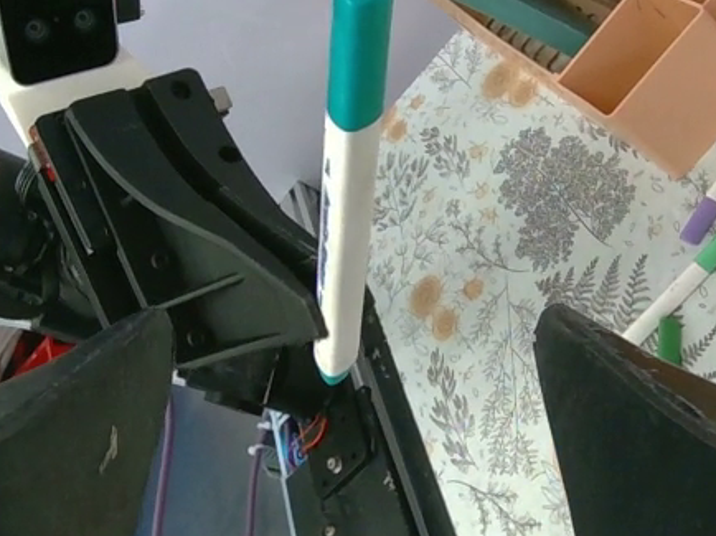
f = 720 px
Question: To push the purple plastic pen cap at pixel x=708, y=211 away from the gripper, which side of it should your hand go on, left or right, as seen from the camera?
Answer: Left.

Question: Which way should the wrist camera pan, right or left, to push the purple plastic pen cap at pixel x=708, y=211 out of the image soonest?
Answer: Left.

